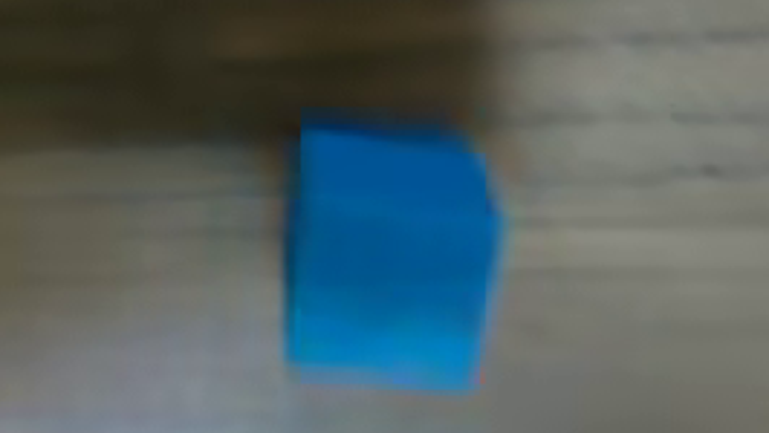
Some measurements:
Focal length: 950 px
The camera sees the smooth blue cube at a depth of 125 millimeters.
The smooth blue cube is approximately 28 millimeters in width.
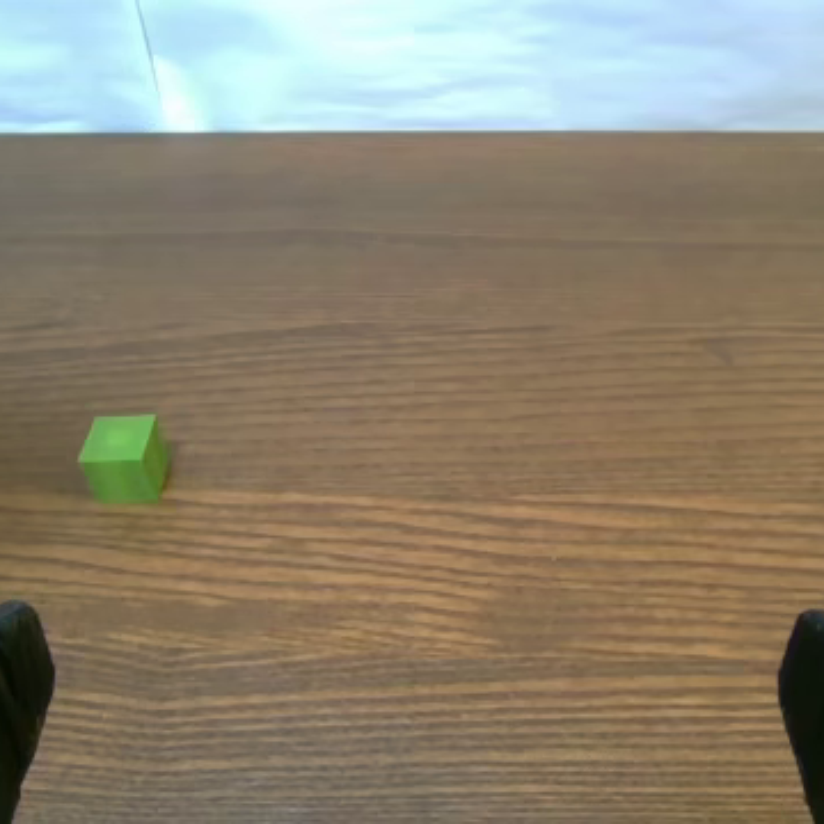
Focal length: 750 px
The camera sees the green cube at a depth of 309 millimeters.
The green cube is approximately 37 millimeters in width.
